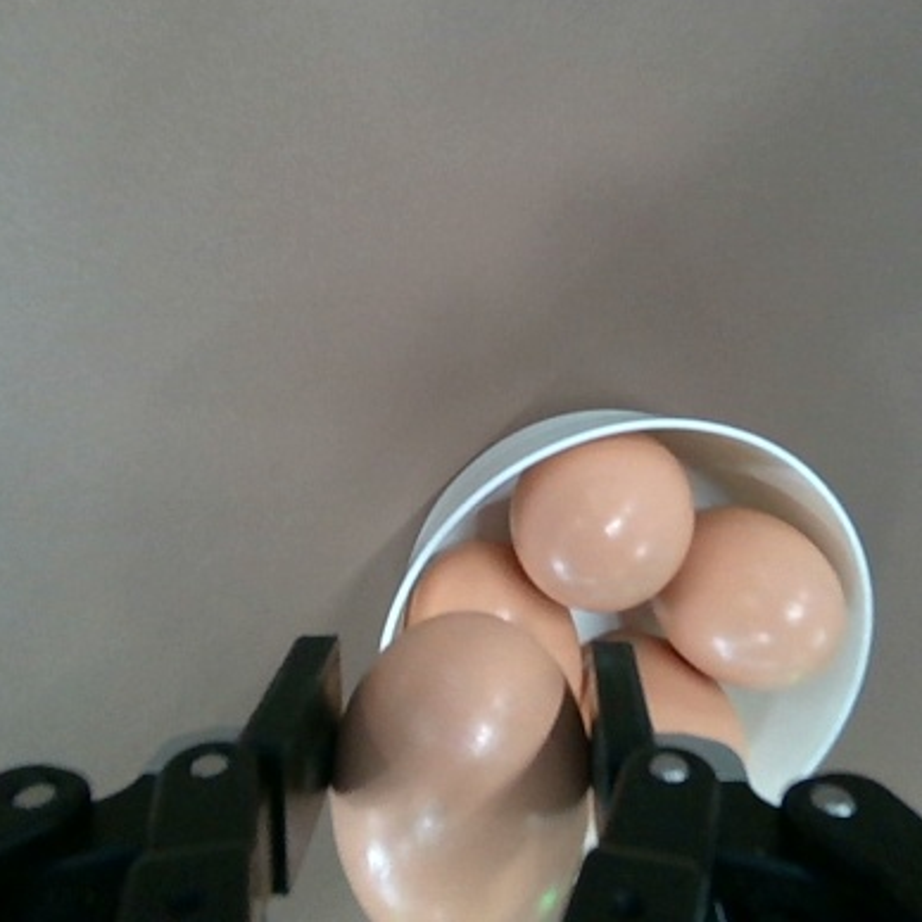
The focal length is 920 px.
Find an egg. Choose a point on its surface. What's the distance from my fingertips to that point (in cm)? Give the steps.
Where the fingertips would meet: pixel (467, 690), depth ~ 16.4 cm
Egg: pixel (600, 516), depth ~ 19.8 cm
Ahead = object depth - fingertip depth = 19.8 - 16.4 = 3.4 cm
Right of the fingertips ~ 2.6 cm
Down from the fingertips ~ -2.5 cm
Total distance = sqrt(ahead**2 + right**2 + down**2) = sqrt(3.4**2 + 2.6**2 + (-2.5)**2) = 5.0 cm
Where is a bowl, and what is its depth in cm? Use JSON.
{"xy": [742, 469], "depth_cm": 22.7}
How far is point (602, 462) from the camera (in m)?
0.201
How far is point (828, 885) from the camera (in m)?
0.099
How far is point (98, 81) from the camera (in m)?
0.198
